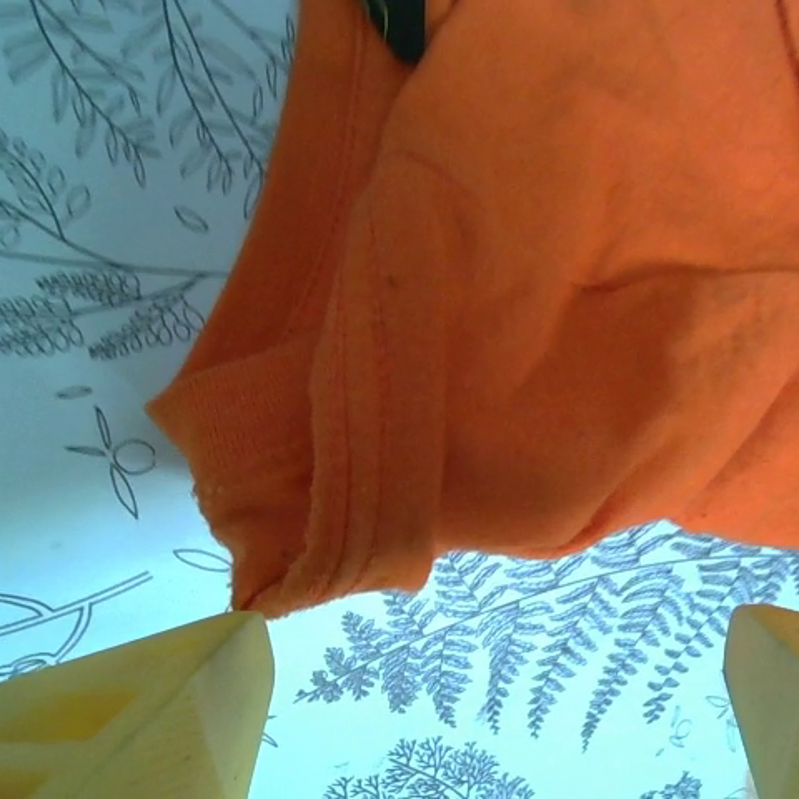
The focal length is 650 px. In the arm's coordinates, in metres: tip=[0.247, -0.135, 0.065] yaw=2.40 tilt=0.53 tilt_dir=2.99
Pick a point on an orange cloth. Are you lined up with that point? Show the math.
Orange cloth: pixel (631, 262)
Going straight down, the gripper lands at: (437, 573)
Gap right in the picture ≈ 0.054 m
Gap up in the picture ≈ 0.055 m
Picture right, in the arm's axes = (cos(yaw), sin(yaw)) = (cos(2.40), sin(2.40)) = (-0.737, 0.675)
Picture up, in the arm's axes = (-sin(yaw), cos(yaw)) = (-0.675, -0.737)
Move = gap right × picture right + gap up × picture up = 0.054 × (-0.737, 0.675) + 0.055 × (-0.675, -0.737) = (-0.077, -0.004) m
Target = tip + move = (0.247, -0.135) + (-0.077, -0.004) = (0.170, -0.139) m
Length of the move = √((-0.077)² + (-0.004)²) = 0.077 m
Lined up (within 0.02 m)? 0.077 ≥ 0.02, so no
